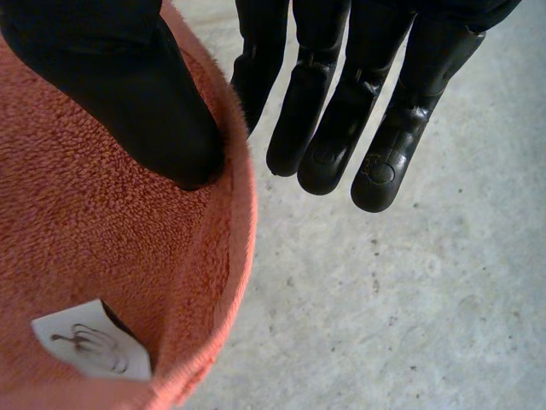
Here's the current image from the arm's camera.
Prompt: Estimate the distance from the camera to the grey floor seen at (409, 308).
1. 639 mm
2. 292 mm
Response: 1

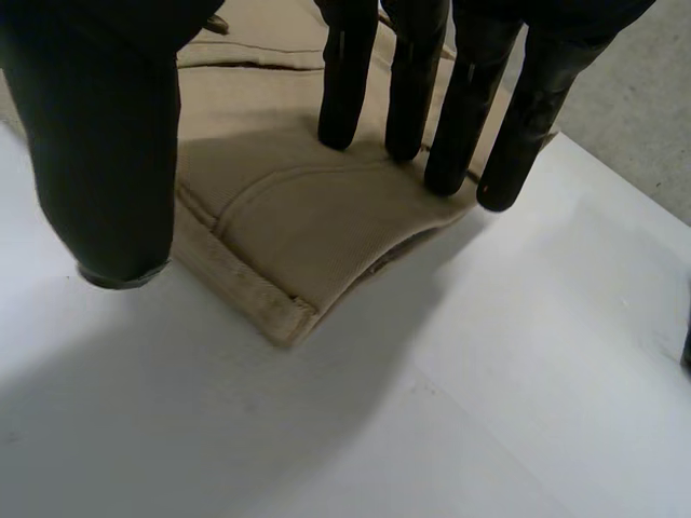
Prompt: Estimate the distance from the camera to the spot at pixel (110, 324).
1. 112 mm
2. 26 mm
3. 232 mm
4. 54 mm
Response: 1

